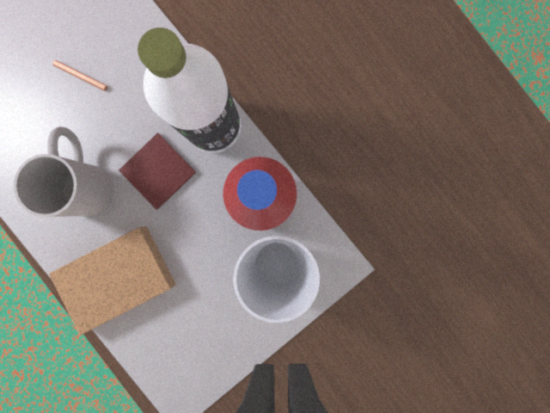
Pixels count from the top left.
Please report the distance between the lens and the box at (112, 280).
The camera is 0.444 m from the box at (112, 280).

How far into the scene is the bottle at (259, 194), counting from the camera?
It's 0.280 m away.

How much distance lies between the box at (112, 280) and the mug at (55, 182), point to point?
Around 0.137 m, point to point.

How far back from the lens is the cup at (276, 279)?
Approximately 0.467 m.

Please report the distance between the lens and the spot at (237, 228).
0.472 m.

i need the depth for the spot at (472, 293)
Roughly 0.474 m.

